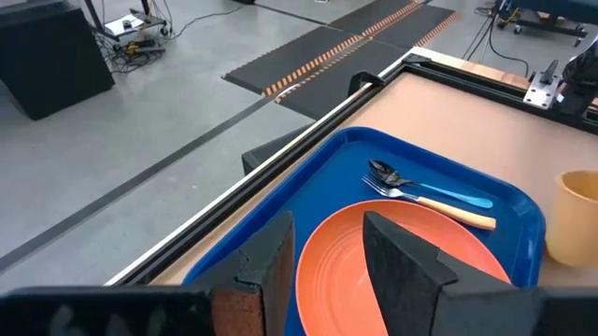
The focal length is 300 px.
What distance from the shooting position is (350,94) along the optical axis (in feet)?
2.46

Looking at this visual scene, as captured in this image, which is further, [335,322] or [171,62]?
[171,62]

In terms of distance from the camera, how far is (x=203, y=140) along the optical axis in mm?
2121

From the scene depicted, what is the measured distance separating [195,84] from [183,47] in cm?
81.2

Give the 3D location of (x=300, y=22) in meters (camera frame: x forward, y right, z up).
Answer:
(3.523, -0.017, 1.730)

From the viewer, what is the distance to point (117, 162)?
1.99 metres

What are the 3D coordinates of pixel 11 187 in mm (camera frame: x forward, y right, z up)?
(1842, -1783, -101)

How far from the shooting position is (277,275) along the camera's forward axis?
7.1cm

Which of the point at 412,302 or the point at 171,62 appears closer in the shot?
the point at 412,302

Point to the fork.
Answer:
[439,207]

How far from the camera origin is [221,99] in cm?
247.2

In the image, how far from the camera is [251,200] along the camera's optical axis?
515mm

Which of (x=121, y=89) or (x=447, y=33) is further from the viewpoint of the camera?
(x=447, y=33)

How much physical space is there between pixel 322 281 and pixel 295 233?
9.5 centimetres

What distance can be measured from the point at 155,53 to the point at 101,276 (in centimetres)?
240.3

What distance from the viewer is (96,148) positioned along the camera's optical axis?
2.08m

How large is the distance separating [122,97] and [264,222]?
8.525ft

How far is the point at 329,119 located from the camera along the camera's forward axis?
0.64m
